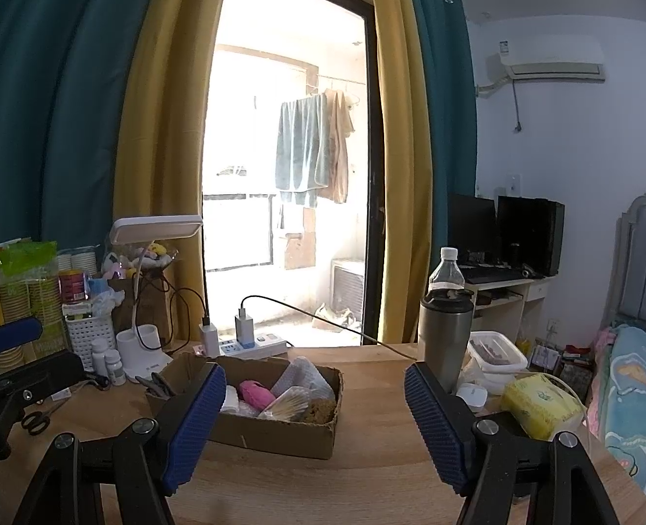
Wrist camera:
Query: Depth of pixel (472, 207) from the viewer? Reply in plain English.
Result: Pixel (472, 207) sits about 157.7 centimetres away.
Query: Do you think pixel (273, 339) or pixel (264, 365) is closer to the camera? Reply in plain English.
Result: Pixel (264, 365) is nearer the lens.
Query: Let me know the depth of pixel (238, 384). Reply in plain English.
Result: Looks like 43.3 centimetres.
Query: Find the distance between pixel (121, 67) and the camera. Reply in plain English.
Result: 55.2 centimetres.
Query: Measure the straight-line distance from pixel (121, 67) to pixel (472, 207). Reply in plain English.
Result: Straight line: 174.9 centimetres.
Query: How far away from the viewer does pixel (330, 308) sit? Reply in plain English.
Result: About 249.5 centimetres.
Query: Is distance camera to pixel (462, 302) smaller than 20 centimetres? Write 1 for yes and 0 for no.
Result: 0
